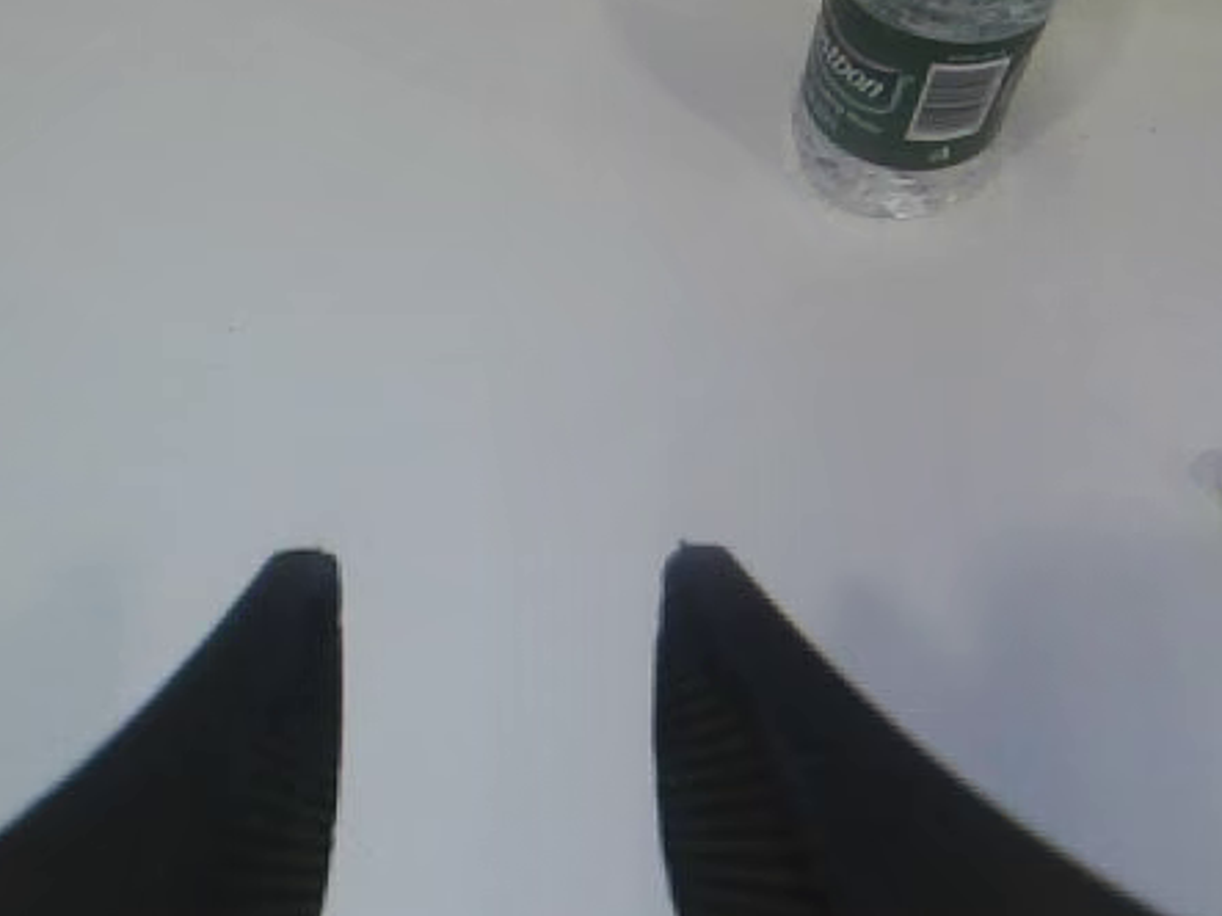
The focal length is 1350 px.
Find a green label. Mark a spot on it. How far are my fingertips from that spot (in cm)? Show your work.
Where the fingertips would meet: pixel (498, 649), depth ~ 12.0 cm
Green label: pixel (908, 100), depth ~ 36.4 cm
Forward = object depth - fingertip depth = 36.4 - 12.0 = 24.4 cm
Right of the fingertips ~ 11.4 cm
Down from the fingertips ~ -8.3 cm
Distance = sqrt(forward**2 + right**2 + down**2) = sqrt(24.4**2 + 11.4**2 + (-8.3)**2) = 28.2 cm
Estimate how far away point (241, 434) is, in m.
0.38
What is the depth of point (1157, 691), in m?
0.33
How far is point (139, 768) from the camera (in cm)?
8.3
